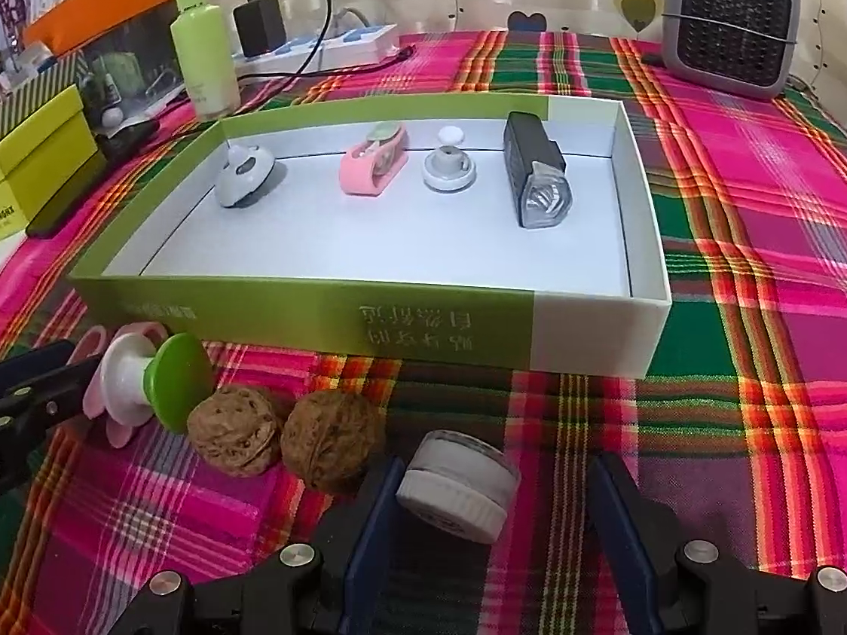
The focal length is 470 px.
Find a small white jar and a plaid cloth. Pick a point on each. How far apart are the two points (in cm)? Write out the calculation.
Small white jar: at (455, 487), depth ≈ 10.1 cm
Plaid cloth: at (835, 333), depth ≈ 15.2 cm
Offset in the image plane ≈ 15.2 cm
Depth offset = 15.2 - 10.1 = 5.1 cm
Total distance = √(offset in the image plane² + depth offset²) = √(15.2² + 5.1²) = 16.0 cm
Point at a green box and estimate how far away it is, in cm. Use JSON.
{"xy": [376, 325], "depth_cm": 13.6}
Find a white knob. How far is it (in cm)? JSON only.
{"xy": [449, 167], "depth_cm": 19.9}
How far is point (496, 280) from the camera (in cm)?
17.2
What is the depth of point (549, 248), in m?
0.18
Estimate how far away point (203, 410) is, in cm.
11.2
